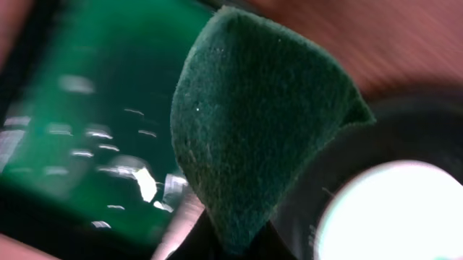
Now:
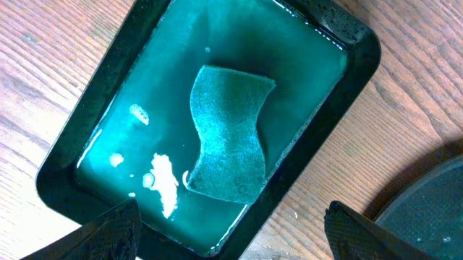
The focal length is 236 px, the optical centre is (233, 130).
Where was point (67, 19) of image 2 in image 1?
out of view
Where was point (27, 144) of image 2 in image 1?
out of view
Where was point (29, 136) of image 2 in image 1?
out of view
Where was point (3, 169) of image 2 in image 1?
out of view
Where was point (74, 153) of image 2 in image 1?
out of view
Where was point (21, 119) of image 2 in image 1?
out of view
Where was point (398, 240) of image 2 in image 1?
on the gripper
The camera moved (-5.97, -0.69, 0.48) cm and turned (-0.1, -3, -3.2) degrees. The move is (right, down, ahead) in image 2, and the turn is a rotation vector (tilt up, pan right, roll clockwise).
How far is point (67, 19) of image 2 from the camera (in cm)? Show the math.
Same point in image 1: out of view, so can't triangulate
Depth by eye: about 21.7 cm
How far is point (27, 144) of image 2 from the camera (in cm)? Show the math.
Same point in image 1: out of view, so can't triangulate
Depth by eye: about 23.4 cm
